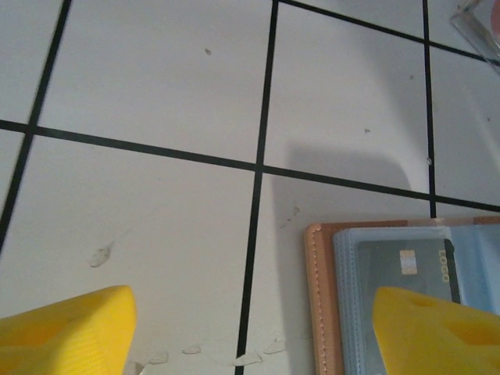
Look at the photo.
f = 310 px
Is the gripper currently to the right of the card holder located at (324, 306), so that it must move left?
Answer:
No
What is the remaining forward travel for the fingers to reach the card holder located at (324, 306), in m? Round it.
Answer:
0.03 meters ahead.
